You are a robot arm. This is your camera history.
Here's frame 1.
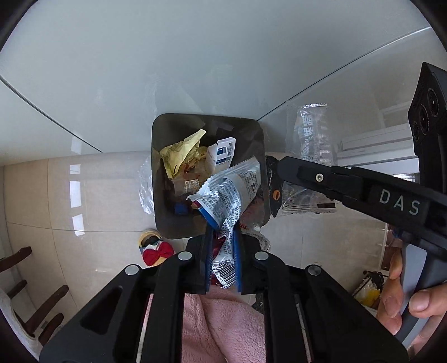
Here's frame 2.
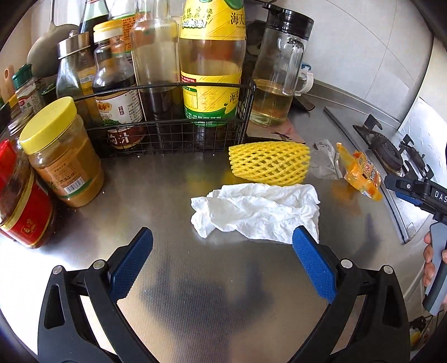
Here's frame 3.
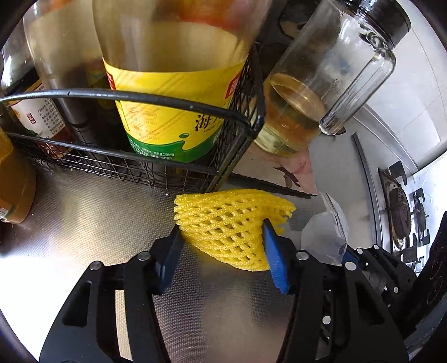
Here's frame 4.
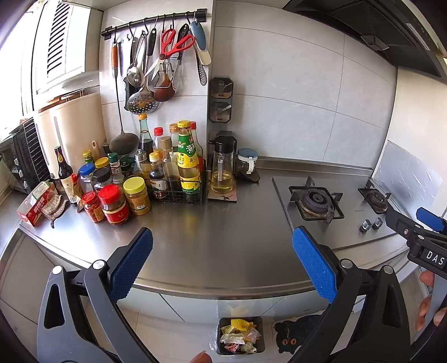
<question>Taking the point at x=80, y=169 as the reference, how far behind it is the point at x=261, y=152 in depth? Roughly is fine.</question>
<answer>0.36 meters</answer>
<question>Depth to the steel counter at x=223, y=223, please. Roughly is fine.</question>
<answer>0.51 meters</answer>
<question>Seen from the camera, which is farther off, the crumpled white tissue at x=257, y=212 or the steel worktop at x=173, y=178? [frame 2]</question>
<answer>the steel worktop</answer>
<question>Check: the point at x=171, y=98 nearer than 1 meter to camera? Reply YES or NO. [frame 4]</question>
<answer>YES</answer>
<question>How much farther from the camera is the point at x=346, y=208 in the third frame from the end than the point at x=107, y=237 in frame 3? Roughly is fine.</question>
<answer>0.09 meters</answer>
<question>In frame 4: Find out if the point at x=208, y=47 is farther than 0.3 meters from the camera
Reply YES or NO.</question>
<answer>YES</answer>
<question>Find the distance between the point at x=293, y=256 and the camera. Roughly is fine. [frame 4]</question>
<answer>0.41 meters</answer>
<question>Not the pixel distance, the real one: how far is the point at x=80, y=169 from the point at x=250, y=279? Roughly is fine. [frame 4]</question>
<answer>0.62 meters</answer>
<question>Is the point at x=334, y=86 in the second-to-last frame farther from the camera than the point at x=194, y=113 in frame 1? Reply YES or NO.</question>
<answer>NO</answer>
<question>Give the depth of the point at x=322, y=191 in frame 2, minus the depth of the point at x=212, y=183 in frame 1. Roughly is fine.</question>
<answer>0.09 meters</answer>
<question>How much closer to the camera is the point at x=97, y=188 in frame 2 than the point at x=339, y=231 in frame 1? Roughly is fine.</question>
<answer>0.76 meters</answer>
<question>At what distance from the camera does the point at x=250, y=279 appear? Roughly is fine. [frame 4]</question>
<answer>0.36 meters</answer>
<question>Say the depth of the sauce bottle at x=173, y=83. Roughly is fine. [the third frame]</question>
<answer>0.05 meters</answer>
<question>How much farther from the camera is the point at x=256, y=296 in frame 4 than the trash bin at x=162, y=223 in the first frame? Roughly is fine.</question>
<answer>0.08 meters</answer>
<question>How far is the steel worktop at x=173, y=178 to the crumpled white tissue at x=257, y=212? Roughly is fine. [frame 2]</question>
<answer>0.10 meters</answer>
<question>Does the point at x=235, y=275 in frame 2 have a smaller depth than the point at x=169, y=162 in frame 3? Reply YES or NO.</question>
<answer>NO</answer>
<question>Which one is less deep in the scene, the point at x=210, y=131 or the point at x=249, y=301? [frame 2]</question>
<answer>the point at x=249, y=301</answer>
